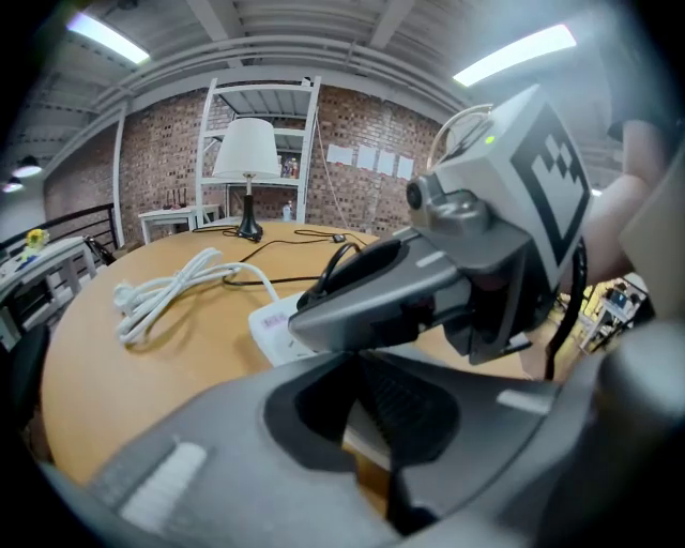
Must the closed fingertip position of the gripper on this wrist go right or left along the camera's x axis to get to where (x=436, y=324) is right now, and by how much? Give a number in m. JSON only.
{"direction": "right", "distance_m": 0.046}

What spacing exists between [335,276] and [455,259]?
0.282 feet

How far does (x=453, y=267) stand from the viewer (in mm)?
66

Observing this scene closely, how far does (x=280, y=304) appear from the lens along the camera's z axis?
0.147 metres

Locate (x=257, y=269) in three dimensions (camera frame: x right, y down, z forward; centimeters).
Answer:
(-12.1, -0.4, 20.1)

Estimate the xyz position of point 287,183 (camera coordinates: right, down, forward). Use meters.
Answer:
(-0.447, -0.671, 1.084)

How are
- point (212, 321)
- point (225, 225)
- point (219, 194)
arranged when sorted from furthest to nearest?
point (219, 194) > point (225, 225) > point (212, 321)

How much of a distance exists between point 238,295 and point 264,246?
0.230 meters

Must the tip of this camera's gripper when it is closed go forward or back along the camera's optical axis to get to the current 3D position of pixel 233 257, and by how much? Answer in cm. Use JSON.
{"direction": "forward", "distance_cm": 18.9}

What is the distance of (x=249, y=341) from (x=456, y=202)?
7.76 inches

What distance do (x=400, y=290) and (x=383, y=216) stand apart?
6.623 feet

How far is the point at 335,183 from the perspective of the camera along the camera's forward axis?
163.5 centimetres

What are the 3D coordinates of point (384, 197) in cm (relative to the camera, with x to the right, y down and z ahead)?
(46.2, -90.5, 181.2)

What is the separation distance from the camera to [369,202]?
71.10 inches

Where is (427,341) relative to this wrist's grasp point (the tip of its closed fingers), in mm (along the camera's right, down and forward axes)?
(82, 25, 50)

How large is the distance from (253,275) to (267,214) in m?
1.691

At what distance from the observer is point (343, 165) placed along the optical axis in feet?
5.122

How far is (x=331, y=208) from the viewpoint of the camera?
174.3 centimetres

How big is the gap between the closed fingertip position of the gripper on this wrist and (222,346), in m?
0.125

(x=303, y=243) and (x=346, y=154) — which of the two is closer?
(x=303, y=243)

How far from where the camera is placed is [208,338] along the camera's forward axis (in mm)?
121

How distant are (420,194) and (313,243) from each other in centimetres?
40.0

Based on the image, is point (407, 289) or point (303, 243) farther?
point (303, 243)

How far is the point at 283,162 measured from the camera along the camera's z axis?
139.3cm

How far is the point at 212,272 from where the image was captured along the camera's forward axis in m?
0.202

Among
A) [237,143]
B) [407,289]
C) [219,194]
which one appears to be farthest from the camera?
[219,194]

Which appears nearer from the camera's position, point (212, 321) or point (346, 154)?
point (212, 321)
